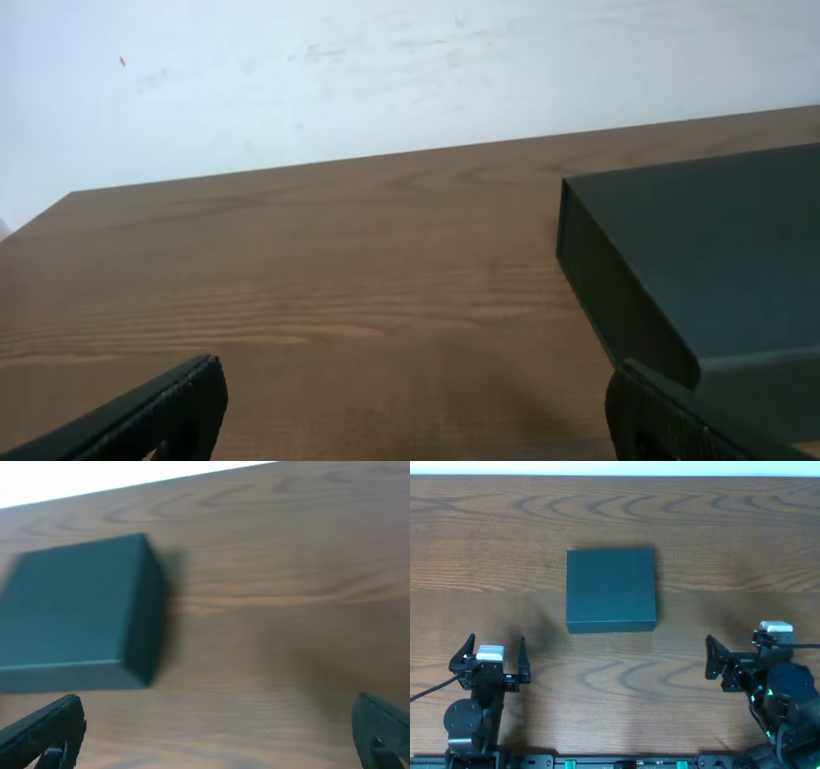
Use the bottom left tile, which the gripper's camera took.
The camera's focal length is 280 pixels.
[request] Please estimate how far the container @ [71, 615] lies ahead of the gripper tips along its pointing axis. Measure in cm. Digits only.
[reply] 21
[request] Which way, and how far, should the hand shift sideways to be centered on the container @ [71, 615], in cm? Digits only. Positive means right.
[reply] -16
